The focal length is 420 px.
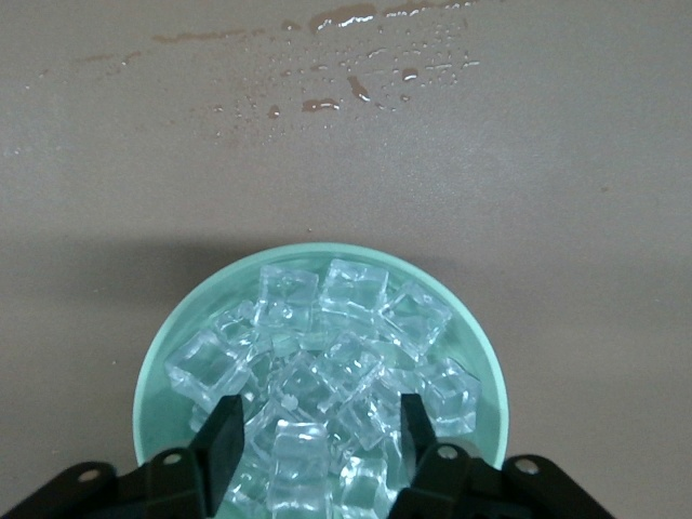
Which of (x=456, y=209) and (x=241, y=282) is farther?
(x=456, y=209)

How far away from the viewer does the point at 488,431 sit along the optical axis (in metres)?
0.158

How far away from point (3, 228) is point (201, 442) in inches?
5.99

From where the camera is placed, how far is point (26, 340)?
0.198 m

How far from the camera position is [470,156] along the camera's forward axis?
195mm

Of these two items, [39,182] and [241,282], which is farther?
[39,182]

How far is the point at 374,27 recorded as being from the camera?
188 mm

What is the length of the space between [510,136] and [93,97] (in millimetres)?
192

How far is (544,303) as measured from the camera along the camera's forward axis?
20.2cm

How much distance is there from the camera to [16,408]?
0.201m

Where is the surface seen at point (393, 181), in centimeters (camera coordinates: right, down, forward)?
(2.1, -3.7, 19.5)

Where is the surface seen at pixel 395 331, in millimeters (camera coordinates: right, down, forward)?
(19, 29, 172)

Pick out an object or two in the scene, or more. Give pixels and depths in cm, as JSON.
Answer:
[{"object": "dish", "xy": [151, 367], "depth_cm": 15.0}]

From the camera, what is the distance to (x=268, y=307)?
17.6 cm

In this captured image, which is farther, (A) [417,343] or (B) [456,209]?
(B) [456,209]

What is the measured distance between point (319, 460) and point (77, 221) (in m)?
0.154

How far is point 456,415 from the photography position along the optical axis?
6.67 inches

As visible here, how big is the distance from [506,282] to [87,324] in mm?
202
